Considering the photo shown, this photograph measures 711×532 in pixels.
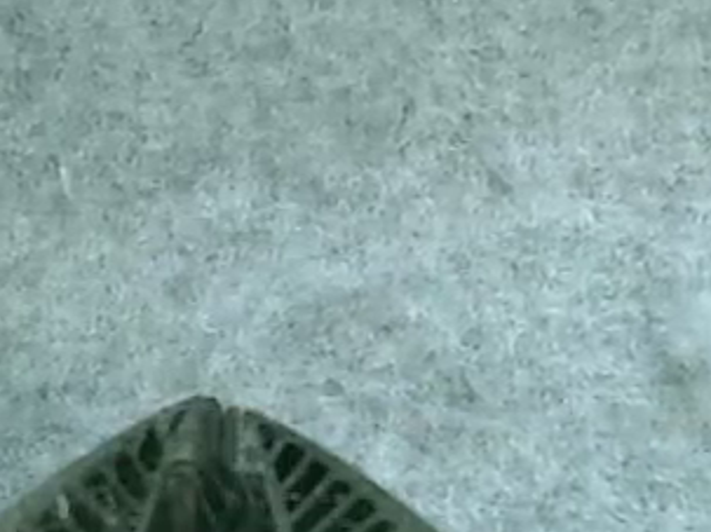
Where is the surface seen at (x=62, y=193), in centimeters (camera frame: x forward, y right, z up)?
(20.2, -5.7, 1.4)

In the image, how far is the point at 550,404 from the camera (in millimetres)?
192

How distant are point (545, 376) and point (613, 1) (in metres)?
0.085

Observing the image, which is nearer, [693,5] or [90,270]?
[90,270]

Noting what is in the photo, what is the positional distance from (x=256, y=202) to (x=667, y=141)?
82 millimetres

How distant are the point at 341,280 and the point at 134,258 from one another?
0.129ft

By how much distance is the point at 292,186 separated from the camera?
0.674ft

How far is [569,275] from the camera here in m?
0.201

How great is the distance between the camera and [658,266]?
0.203 meters

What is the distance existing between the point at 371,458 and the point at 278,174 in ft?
0.190

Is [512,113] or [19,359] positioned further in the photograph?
[512,113]

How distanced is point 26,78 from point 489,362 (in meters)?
0.108

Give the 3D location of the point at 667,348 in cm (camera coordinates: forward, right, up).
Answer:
(19.7, 5.6, -1.5)

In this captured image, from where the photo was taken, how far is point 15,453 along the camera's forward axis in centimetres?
18.3

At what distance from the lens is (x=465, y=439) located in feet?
0.618

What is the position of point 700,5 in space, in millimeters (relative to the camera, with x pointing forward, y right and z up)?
(226, 72, 55)

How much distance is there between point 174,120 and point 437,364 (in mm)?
71

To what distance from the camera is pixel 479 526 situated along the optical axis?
18.3 centimetres

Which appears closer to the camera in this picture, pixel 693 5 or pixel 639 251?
pixel 639 251

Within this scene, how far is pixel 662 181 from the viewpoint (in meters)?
0.210

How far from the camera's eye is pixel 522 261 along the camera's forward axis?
0.202 m
